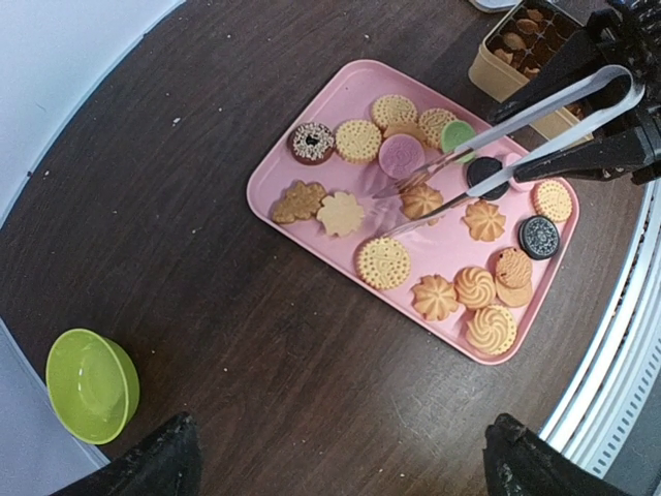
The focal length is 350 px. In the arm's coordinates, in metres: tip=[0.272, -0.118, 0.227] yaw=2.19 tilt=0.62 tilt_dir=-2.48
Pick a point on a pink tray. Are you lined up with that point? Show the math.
Pink tray: pixel (441, 248)
Where the gripper would land, going straight down: (350, 364)
Offset right in the image ≈ 0.087 m
Offset up in the image ≈ 0.106 m
Image right, in the arm's axes = (cos(yaw), sin(yaw)) = (cos(2.19), sin(2.19)) = (-0.580, 0.814)
Image up, in the arm's axes = (-sin(yaw), cos(yaw)) = (-0.814, -0.580)
Move = offset right × image right + offset up × image up = 0.087 × (-0.580, 0.814) + 0.106 × (-0.814, -0.580) = (-0.137, 0.009) m
New position = tip + move = (0.272, -0.118) + (-0.137, 0.009) = (0.135, -0.109) m
Length of the move = √((-0.137)² + 0.009²) = 0.137 m
Lined up (within 0.02 m)? 0.137 ≥ 0.02, so no
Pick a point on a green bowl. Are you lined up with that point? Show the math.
Green bowl: pixel (93, 384)
Where the gripper would land, going straight down: (350, 364)
Offset right in the image ≈ -0.271 m
Offset up in the image ≈ -0.041 m
Image right, in the arm's axes = (cos(yaw), sin(yaw)) = (cos(2.19), sin(2.19)) = (-0.580, 0.814)
Image up, in the arm's axes = (-sin(yaw), cos(yaw)) = (-0.814, -0.580)
Move = offset right × image right + offset up × image up = -0.271 × (-0.580, 0.814) + (-0.041) × (-0.814, -0.580) = (0.191, -0.197) m
New position = tip + move = (0.272, -0.118) + (0.191, -0.197) = (0.463, -0.315) m
Length of the move = √(0.191² + (-0.197)²) = 0.274 m
Lined up (within 0.02 m)? 0.274 ≥ 0.02, so no
